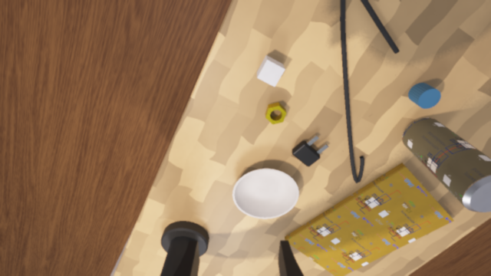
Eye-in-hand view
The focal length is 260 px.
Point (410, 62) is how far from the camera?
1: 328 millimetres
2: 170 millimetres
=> 1: 328 millimetres
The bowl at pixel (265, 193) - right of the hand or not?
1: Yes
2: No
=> 1: Yes
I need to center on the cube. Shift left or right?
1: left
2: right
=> 2: right
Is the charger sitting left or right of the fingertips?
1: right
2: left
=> 1: right
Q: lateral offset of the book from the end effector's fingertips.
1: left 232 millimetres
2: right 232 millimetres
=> 2: right 232 millimetres
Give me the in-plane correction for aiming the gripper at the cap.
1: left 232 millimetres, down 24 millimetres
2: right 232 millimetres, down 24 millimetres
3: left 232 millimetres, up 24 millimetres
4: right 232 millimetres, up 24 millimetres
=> 4: right 232 millimetres, up 24 millimetres
